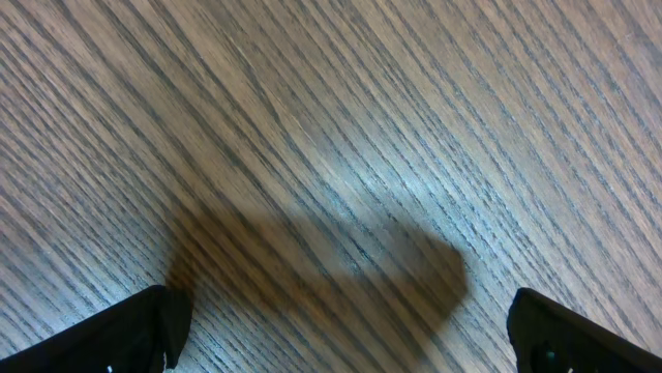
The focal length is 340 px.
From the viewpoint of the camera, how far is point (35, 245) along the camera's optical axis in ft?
0.296

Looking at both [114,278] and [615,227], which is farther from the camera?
[615,227]

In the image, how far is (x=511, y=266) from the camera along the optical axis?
11.2cm

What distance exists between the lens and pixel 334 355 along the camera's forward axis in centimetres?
10.5

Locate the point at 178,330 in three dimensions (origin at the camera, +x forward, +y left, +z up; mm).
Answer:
(96, 44, -41)

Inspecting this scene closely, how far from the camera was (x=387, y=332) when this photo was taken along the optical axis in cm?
10.7

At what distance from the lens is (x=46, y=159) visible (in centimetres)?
8.9

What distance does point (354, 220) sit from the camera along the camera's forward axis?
103 mm

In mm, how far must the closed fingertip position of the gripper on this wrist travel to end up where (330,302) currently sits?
8

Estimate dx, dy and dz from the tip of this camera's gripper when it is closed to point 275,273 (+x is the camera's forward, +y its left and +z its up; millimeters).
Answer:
(5, 16, 8)

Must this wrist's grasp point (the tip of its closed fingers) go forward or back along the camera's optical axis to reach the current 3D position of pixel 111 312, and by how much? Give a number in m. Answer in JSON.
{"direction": "back", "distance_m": 0.021}

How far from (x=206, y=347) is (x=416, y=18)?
0.117 m

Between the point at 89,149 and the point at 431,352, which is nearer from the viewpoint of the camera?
the point at 89,149

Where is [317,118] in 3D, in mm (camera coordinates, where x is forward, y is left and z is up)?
(99, 4, 20)

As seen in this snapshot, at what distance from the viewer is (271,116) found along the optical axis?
9.7cm

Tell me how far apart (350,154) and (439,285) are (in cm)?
5.1

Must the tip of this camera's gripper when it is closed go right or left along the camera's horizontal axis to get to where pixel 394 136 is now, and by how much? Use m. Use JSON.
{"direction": "right", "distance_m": 0.020}

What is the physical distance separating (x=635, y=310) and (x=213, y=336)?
0.485 feet

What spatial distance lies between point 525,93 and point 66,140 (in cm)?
13.7

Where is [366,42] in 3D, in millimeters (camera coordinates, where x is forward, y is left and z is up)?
(99, -10, 43)

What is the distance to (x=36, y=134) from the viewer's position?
0.289 ft

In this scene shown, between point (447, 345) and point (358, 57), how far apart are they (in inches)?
3.80

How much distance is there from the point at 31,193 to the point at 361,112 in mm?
93

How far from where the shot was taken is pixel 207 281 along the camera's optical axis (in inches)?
3.84
